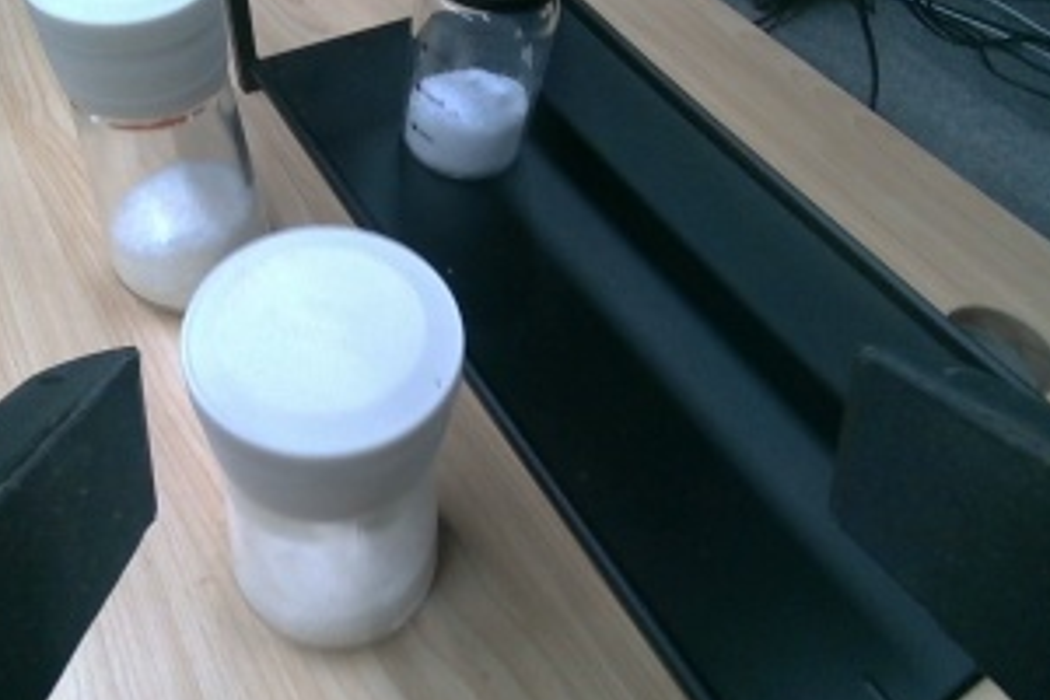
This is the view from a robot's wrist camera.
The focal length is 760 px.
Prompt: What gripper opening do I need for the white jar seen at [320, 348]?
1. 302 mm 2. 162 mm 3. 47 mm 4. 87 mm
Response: 3. 47 mm

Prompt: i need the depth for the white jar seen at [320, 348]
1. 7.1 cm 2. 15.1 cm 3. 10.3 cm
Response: 2. 15.1 cm

